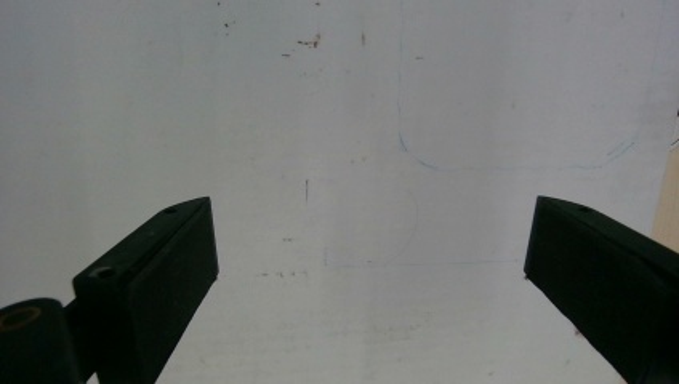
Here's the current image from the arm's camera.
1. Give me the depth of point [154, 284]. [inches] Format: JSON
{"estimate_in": 2.5}
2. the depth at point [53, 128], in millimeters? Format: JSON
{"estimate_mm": 227}
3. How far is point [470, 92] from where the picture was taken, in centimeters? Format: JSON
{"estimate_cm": 23.8}
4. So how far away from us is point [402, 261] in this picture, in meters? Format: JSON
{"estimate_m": 0.260}
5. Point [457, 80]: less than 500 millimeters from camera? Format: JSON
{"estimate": true}
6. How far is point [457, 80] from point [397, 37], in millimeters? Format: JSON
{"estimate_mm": 50}
